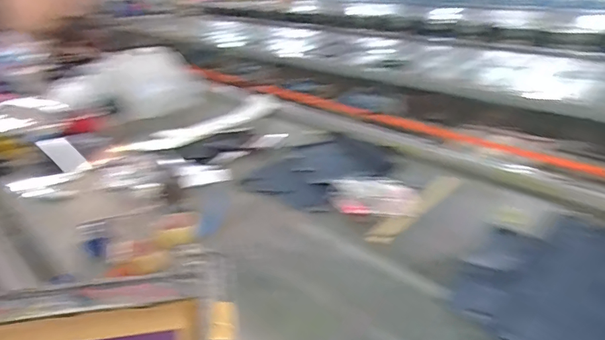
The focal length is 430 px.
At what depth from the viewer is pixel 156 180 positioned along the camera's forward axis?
1.51 m

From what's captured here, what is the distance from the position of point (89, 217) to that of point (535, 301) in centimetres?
135.3

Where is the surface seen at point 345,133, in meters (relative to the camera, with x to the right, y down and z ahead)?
(0.184, -0.156, 1.801)

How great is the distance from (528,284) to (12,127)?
2.18 m

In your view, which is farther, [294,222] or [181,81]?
[181,81]

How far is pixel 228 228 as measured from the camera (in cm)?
122.5

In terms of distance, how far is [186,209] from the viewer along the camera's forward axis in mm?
1270

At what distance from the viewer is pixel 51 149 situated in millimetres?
1886

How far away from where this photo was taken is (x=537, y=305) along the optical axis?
94.2 centimetres

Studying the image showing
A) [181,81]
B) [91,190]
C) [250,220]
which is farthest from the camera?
[181,81]

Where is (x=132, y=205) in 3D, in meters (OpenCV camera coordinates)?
(-0.574, 0.119, 1.431)

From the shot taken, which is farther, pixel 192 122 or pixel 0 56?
pixel 0 56

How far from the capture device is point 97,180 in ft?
5.07

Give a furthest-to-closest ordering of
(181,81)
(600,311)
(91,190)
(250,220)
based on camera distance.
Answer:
(181,81)
(91,190)
(250,220)
(600,311)

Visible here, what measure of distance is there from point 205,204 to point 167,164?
31.0cm

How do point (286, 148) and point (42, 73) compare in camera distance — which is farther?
point (42, 73)

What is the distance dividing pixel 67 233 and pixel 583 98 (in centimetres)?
264.0

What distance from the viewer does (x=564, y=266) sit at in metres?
1.01

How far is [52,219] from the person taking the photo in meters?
1.43

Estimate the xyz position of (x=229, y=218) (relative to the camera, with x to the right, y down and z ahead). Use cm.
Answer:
(-21.7, 14.4, 125.9)

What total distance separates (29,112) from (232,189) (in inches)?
50.88

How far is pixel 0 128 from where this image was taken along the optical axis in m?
1.94

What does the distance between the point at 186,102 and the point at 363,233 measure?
114.7 cm
